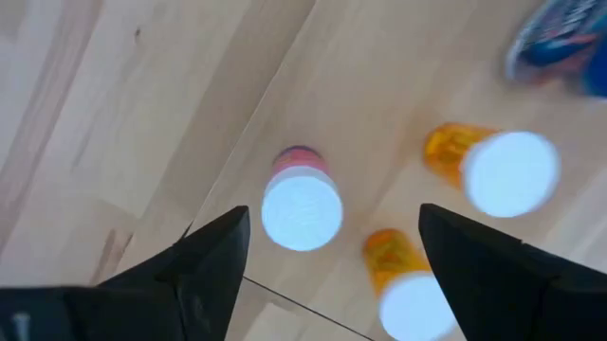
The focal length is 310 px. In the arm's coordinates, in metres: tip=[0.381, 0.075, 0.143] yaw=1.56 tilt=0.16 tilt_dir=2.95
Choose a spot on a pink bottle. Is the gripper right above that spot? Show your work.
Pink bottle: at (303, 208)
Where the gripper would land: (322, 192)
Offset right in the image ≈ -0.009 m
Offset up in the image ≈ -0.008 m
Image right, in the arm's axes = (cos(yaw), sin(yaw)) = (cos(1.56), sin(1.56)) = (0.011, 1.000)
Image up, in the arm's axes = (-sin(yaw), cos(yaw)) = (-1.000, 0.011)
Move = offset right × image right + offset up × image up = -0.009 × (0.011, 1.000) + (-0.008) × (-1.000, 0.011) = (0.008, -0.009) m
Goal = tip + move = (0.381, 0.075) + (0.008, -0.009) = (0.389, 0.066) m
Distance to move = √(0.008² + (-0.009)²) = 0.012 m
Lined up (within 0.02 m)? 0.012 < 0.02, so yes
